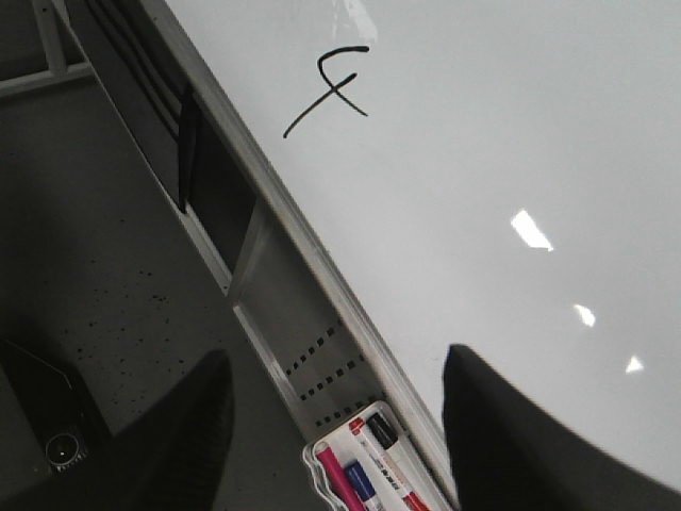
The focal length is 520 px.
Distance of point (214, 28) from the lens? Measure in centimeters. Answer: Looks like 41.1 cm.
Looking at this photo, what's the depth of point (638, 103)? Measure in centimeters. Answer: 28.9 cm.
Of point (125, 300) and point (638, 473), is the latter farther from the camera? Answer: No
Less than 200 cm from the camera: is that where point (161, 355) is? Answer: Yes
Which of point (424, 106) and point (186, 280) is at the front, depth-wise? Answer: Going with point (424, 106).
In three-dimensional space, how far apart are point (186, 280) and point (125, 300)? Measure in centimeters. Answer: I get 13.6 cm.
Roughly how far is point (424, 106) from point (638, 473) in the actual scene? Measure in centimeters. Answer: They're about 29.8 cm apart.
